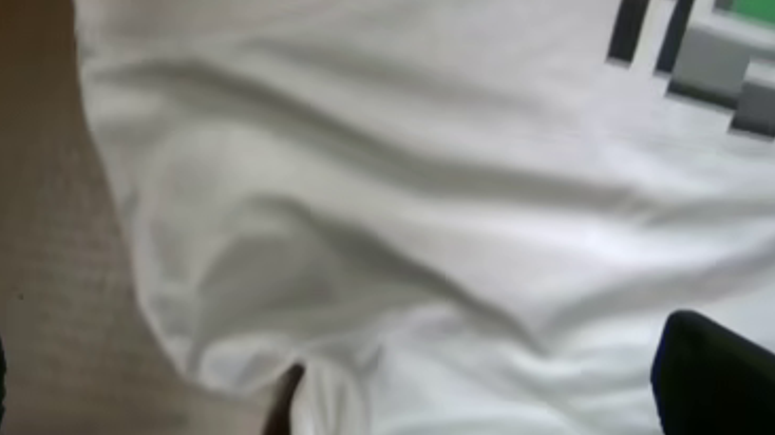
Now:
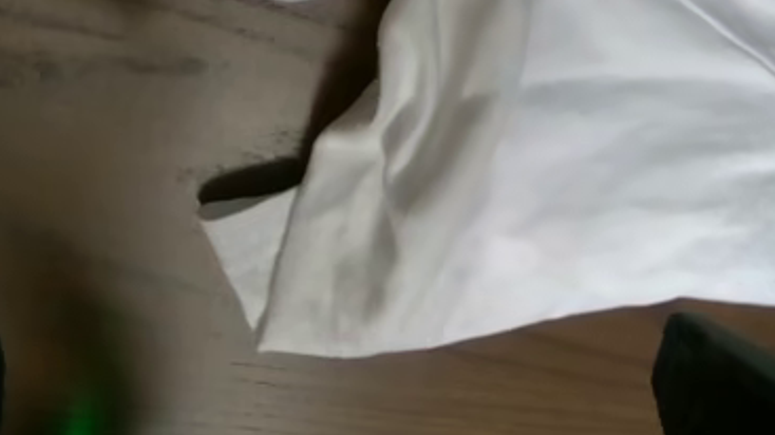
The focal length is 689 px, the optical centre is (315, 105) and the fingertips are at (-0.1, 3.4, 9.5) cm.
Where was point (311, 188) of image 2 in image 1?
out of view
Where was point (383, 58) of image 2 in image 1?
[293, 423]
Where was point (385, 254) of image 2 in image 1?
out of view
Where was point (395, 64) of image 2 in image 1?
[301, 426]
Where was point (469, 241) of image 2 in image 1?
out of view
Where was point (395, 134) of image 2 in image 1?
out of view
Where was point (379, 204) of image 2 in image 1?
out of view
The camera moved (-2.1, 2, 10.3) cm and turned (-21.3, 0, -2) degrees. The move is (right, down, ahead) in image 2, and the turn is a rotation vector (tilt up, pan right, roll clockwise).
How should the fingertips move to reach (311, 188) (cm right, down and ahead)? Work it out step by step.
In image 1: out of view, so can't triangulate
Estimated depth ~ 15.9 cm
Right of the camera = (x - centre x) * depth / focal length = (311 - 315) * 15.9 / 689 = -0.1 cm
Down from the camera = (y - centre y) * depth / focal length = (188 - 105) * 15.9 / 689 = 1.9 cm
From the fingertips = (right, down, depth) - fingertips = (-0.1, 1.9, 15.9) - (-0.1, 3.4, 9.5) = (0.0, -1.5, 6.4) cm
If I closed now, would that point be between the fingertips? no
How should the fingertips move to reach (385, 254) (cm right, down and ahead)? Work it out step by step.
In image 1: out of view, so can't triangulate
Estimated depth ~ 16.3 cm
Right of the camera = (x - centre x) * depth / focal length = (385 - 315) * 16.3 / 689 = 1.7 cm
Down from the camera = (y - centre y) * depth / focal length = (254 - 105) * 16.3 / 689 = 3.5 cm
From the fingertips = (right, down, depth) - fingertips = (1.7, 3.5, 16.3) - (-0.1, 3.4, 9.5) = (1.8, 0.1, 6.8) cm
If I closed now, would that point be between the fingertips? no
